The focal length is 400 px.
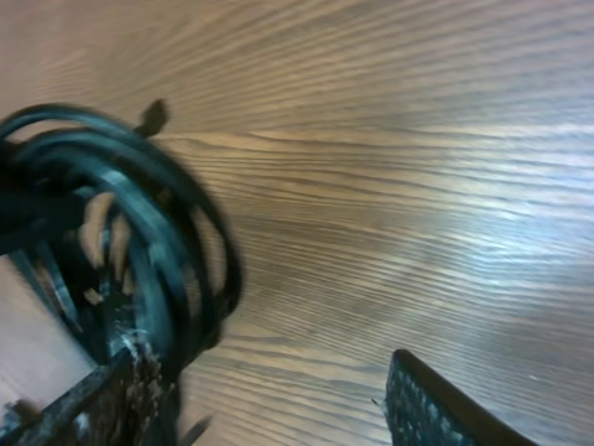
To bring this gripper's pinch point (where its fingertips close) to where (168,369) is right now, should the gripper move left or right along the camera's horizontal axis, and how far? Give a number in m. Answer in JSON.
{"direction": "left", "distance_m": 0.030}

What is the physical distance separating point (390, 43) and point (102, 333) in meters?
0.260

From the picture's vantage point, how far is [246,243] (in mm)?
344

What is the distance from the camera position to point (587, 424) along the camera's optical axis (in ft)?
0.711

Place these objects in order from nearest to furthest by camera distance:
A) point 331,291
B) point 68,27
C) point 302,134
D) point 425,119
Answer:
point 425,119
point 331,291
point 302,134
point 68,27

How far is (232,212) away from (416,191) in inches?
6.33

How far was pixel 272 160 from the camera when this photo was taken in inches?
13.19

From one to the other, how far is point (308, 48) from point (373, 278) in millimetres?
188

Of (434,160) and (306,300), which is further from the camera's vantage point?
(306,300)

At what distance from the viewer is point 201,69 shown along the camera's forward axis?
0.389 metres

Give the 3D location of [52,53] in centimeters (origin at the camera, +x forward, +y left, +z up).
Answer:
(55.7, 35.5, 24.5)

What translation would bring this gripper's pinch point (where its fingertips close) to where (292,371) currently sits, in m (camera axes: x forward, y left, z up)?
(0.217, -0.002, -0.080)

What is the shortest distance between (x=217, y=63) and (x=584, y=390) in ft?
1.204

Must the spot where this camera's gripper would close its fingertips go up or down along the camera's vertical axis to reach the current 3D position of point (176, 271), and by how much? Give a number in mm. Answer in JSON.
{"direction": "up", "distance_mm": 21}

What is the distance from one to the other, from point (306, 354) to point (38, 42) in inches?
24.10

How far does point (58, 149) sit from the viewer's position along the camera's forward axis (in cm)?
11.7

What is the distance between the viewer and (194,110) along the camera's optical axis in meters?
0.389

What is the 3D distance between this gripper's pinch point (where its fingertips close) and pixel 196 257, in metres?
0.036

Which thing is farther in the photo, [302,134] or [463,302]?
[302,134]

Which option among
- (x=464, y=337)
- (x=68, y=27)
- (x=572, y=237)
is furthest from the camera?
(x=68, y=27)

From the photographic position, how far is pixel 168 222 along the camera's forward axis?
0.351 ft

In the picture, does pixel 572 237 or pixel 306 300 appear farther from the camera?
pixel 306 300

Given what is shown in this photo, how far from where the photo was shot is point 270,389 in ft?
1.057

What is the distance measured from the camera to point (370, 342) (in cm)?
28.1

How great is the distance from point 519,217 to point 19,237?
24.7cm

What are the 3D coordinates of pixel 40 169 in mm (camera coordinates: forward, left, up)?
(124, 82, 17)

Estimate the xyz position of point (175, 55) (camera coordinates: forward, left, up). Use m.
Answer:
(0.411, 0.128, 0.175)
